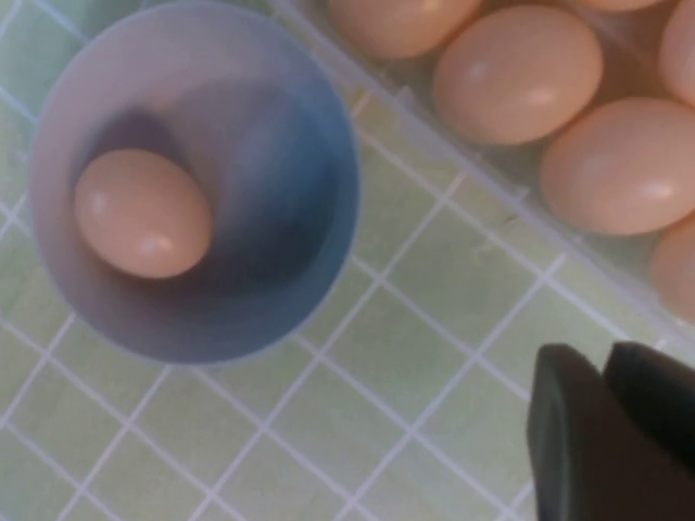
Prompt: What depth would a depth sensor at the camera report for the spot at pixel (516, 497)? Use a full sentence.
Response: In this image, the depth of the spot at pixel (516, 497) is roughly 25.9 cm.

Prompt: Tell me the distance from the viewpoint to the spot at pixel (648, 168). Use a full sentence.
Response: In camera coordinates, the spot at pixel (648, 168) has a depth of 19.5 cm.

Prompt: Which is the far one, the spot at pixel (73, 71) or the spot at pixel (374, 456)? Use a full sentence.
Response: Between the spot at pixel (73, 71) and the spot at pixel (374, 456), the object deeper in the scene is the spot at pixel (374, 456).

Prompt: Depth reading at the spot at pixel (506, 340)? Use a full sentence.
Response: The camera is separated from the spot at pixel (506, 340) by 25.2 cm.

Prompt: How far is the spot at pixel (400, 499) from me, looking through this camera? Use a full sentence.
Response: The distance between the camera and the spot at pixel (400, 499) comes out to 26.9 cm.

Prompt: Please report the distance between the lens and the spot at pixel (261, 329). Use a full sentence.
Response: The estimated depth of the spot at pixel (261, 329) from the camera is 24.3 cm.

